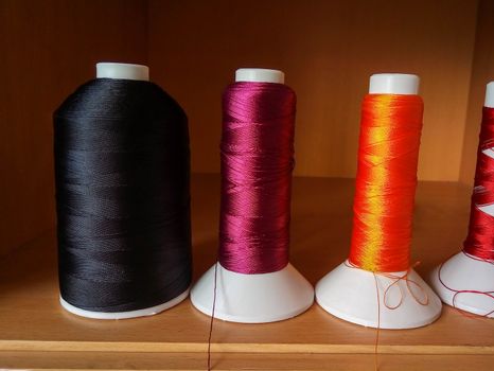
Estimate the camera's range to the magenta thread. 0.289m.
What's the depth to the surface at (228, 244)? That's 0.300m.
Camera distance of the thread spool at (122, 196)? It's 0.278m away.
